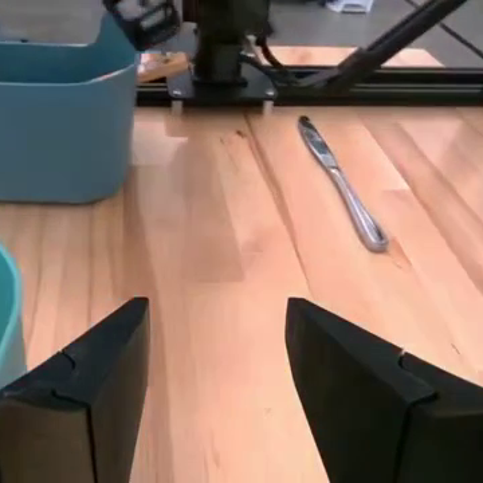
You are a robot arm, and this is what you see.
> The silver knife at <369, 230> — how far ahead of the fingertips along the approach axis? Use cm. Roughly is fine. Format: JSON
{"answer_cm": 25}
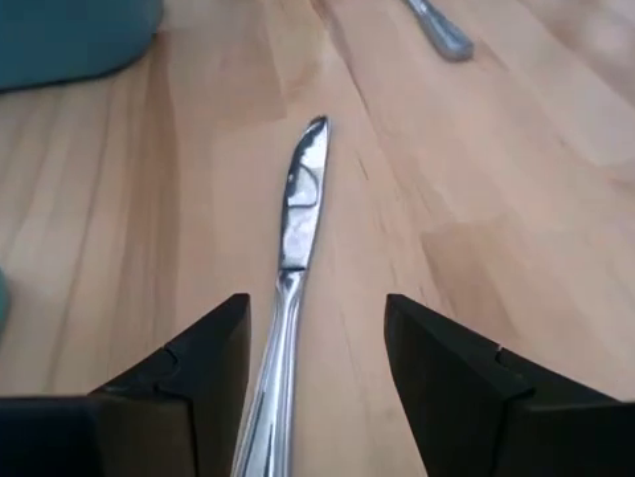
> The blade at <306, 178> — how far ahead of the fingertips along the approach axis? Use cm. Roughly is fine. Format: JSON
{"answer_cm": 11}
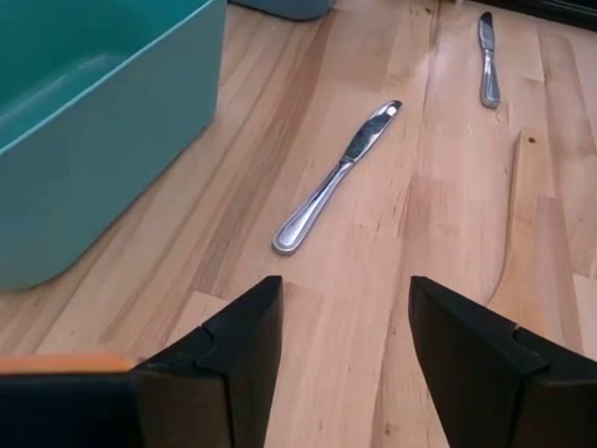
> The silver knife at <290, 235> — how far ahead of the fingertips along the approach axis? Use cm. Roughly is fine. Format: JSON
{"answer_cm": 18}
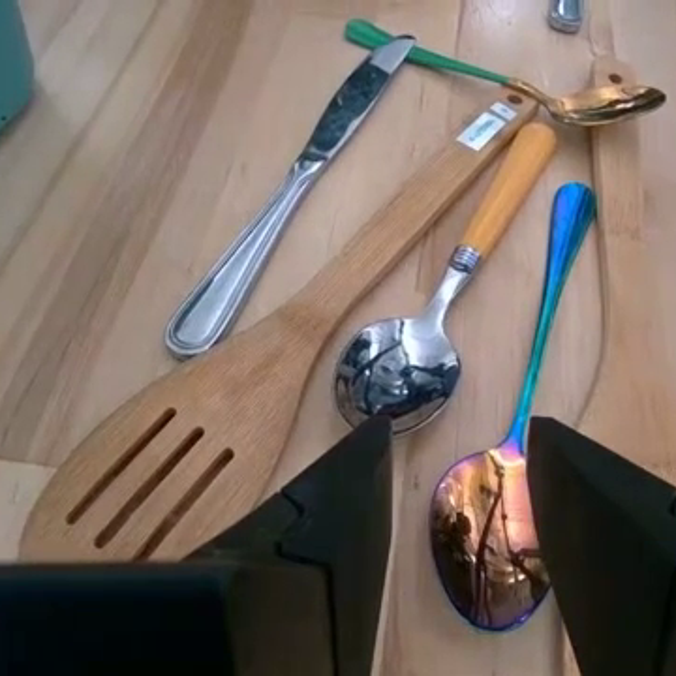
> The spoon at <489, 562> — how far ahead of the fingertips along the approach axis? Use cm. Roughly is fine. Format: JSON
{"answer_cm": 5}
